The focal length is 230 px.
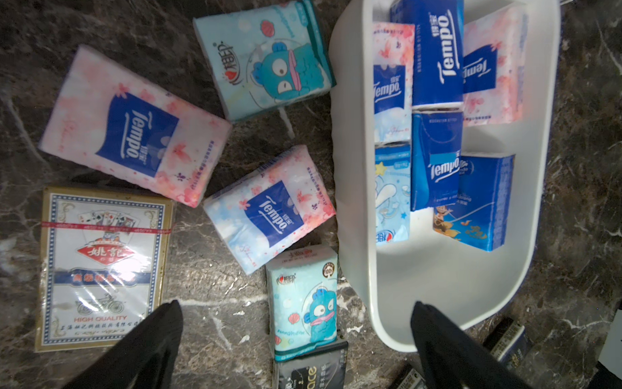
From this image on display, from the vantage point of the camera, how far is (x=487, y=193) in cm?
18.9

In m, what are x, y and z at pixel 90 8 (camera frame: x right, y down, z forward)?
(-0.121, -0.095, 0.116)

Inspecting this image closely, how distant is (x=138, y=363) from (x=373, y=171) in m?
0.12

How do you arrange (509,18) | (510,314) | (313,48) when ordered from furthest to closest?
(510,314), (509,18), (313,48)

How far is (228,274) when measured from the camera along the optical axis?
0.17 metres

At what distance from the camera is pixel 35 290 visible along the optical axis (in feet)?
0.42

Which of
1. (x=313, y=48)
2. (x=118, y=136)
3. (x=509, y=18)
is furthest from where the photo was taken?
(x=509, y=18)

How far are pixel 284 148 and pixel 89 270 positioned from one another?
0.442ft

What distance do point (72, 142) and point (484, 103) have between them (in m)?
0.26

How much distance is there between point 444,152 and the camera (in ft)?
0.61

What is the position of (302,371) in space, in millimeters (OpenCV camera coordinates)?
(-8, 133, 186)

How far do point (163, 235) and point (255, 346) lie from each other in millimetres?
119

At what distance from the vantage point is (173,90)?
137 mm

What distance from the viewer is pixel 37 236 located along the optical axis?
0.12 meters

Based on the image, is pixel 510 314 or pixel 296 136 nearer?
pixel 296 136

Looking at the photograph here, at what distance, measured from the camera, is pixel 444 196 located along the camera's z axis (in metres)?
0.20

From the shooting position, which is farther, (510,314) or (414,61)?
(510,314)

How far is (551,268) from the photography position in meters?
0.35

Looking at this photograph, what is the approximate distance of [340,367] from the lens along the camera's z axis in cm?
20.1

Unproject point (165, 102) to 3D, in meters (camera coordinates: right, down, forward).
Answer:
(-0.075, -0.044, 0.112)

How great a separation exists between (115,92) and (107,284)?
0.10 m

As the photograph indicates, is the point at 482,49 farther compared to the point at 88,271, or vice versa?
the point at 482,49

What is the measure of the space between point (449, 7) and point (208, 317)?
0.909ft
